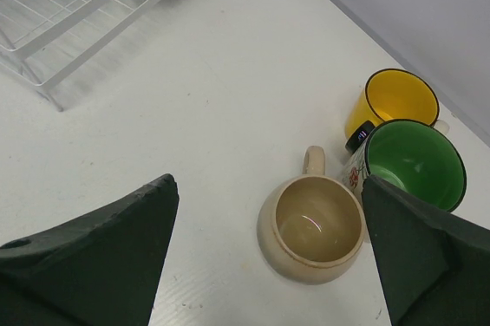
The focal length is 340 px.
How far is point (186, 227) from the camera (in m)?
0.367
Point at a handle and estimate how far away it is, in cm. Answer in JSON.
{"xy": [313, 163], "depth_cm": 34.4}
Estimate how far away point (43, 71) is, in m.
0.436
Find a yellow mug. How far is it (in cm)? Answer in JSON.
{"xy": [395, 94], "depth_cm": 43.0}
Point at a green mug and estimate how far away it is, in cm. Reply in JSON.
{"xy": [404, 152], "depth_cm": 37.7}
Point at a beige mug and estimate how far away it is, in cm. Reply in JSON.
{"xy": [311, 230], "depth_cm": 37.1}
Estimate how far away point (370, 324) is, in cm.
34.5
